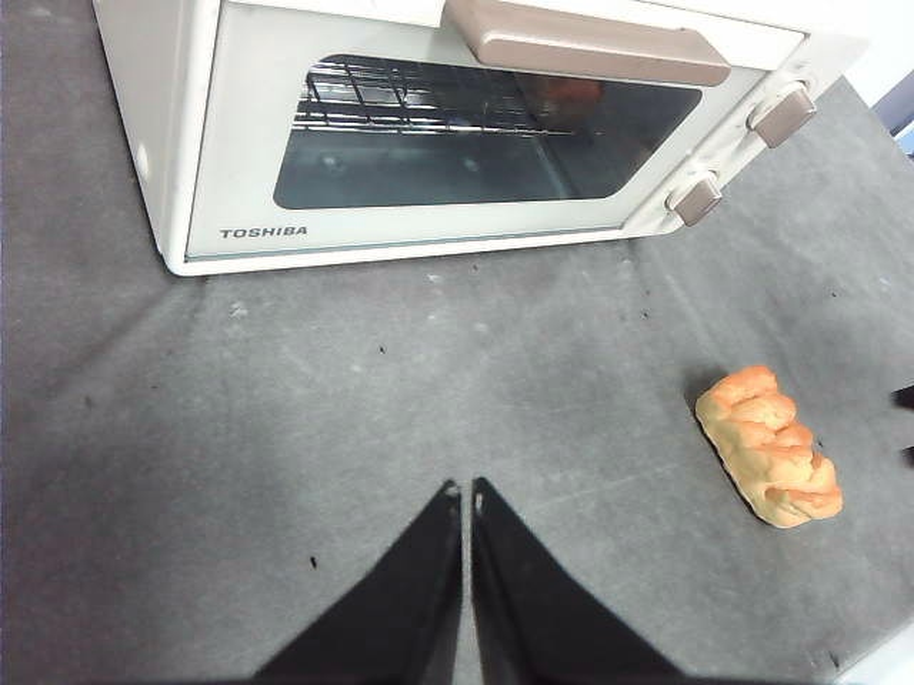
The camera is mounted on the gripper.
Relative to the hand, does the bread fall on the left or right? right
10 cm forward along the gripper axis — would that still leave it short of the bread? yes
